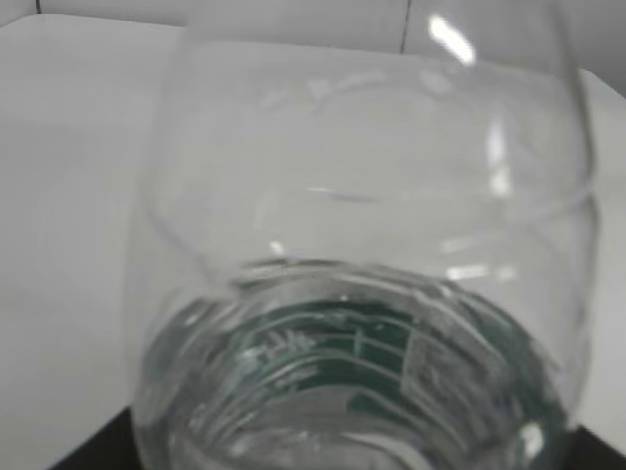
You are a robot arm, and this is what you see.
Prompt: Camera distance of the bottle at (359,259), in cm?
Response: Around 28.5 cm

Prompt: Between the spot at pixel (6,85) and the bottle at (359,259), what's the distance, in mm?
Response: Around 341 mm

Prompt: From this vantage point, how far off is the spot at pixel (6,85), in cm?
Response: Around 45.8 cm

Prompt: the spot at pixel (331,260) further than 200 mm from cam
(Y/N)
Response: Y

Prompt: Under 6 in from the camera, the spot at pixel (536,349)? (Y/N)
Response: N

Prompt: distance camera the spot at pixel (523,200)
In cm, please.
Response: Around 35.7 cm

